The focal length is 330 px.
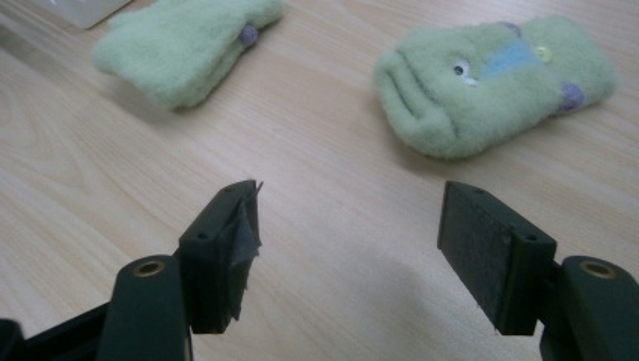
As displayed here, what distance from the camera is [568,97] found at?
158mm

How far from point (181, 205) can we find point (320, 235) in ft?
0.230

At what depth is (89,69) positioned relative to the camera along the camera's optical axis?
0.215 m

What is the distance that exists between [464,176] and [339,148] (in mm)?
60

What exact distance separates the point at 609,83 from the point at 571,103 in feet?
0.072

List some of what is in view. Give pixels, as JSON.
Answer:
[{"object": "patterned green fleece mitten", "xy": [495, 83]}]

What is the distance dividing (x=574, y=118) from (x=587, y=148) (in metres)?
0.018

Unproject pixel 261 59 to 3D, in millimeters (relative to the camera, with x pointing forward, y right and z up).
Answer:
(202, -35, 75)

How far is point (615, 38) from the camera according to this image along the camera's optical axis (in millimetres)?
182

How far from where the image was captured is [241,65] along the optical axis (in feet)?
0.662

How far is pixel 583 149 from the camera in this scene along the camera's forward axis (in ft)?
0.495

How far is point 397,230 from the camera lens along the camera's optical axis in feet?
0.464

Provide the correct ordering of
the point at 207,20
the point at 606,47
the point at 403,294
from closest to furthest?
the point at 403,294 < the point at 606,47 < the point at 207,20

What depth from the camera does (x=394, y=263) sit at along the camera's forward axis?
0.135 m

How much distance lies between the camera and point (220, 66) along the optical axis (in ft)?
0.667

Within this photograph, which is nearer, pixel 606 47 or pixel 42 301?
pixel 42 301

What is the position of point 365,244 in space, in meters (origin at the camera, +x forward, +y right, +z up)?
(0.140, 0.020, -0.028)

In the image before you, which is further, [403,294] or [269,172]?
[269,172]
